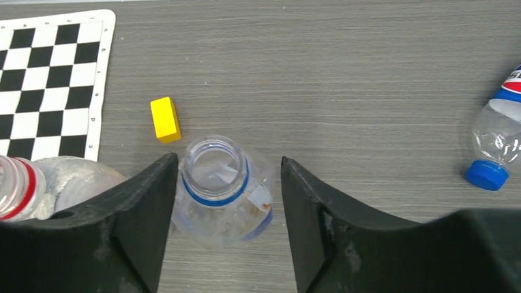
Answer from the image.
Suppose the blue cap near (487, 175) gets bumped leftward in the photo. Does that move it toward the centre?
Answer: yes
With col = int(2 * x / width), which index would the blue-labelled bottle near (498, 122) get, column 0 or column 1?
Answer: column 1
